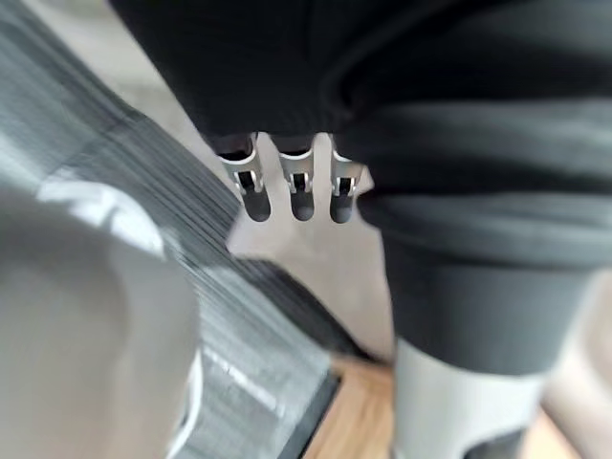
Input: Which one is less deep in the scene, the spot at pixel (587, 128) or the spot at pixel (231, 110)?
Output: The spot at pixel (587, 128).
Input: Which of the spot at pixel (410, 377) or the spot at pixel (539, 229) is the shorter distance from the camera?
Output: The spot at pixel (539, 229).
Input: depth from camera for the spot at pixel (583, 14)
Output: 0.040 meters.
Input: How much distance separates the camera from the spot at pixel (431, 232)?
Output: 0.061 meters.
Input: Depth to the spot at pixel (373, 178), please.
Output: 0.070 meters.
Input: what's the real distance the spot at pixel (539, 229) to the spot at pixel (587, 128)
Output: 0.018 meters.
